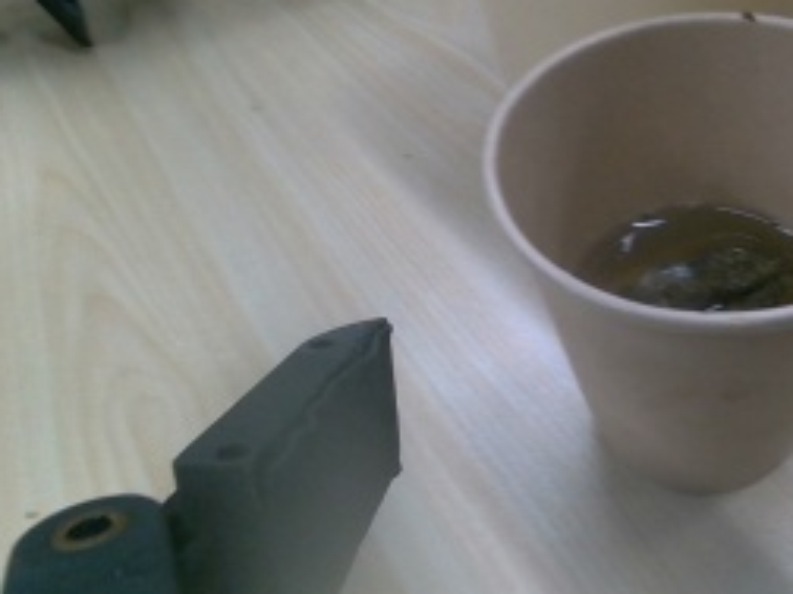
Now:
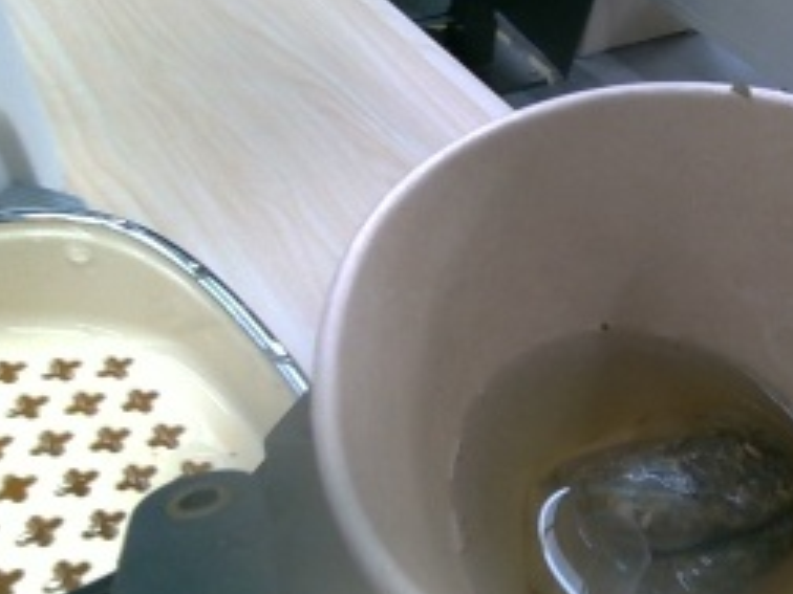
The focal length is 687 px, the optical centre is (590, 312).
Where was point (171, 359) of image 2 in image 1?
out of view
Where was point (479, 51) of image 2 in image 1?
out of view
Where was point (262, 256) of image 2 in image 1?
out of view
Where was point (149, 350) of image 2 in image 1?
out of view
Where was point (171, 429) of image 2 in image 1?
out of view
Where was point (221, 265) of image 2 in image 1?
out of view
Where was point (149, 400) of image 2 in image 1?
out of view
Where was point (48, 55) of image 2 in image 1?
out of view
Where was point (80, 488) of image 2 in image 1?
out of view
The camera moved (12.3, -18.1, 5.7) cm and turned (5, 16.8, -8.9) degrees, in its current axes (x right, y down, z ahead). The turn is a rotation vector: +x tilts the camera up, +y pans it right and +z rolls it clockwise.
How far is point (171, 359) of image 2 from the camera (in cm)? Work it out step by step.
Same point in image 1: out of view, so can't triangulate
Depth by eye ~ 17.0 cm
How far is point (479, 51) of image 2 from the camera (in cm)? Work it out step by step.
Same point in image 1: out of view, so can't triangulate
Depth by eye ~ 172.3 cm
